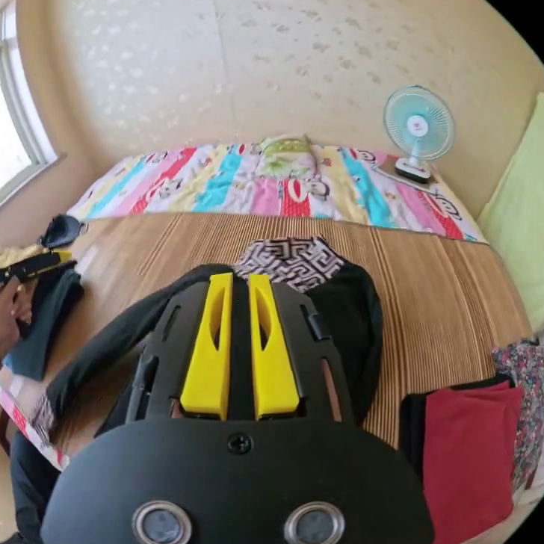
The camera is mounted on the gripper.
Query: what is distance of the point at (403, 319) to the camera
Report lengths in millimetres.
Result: 471 mm
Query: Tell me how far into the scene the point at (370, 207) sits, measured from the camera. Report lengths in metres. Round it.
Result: 0.79 m
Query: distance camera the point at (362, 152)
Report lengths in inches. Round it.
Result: 46 in
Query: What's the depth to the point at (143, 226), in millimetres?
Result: 704 mm
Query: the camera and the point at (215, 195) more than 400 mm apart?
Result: yes
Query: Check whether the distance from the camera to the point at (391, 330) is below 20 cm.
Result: no
